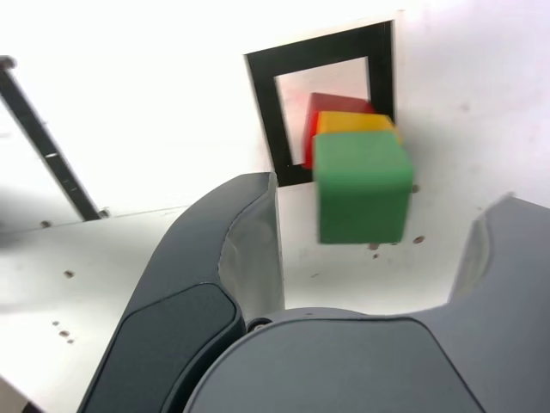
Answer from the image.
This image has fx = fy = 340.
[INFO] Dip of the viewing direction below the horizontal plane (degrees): 56
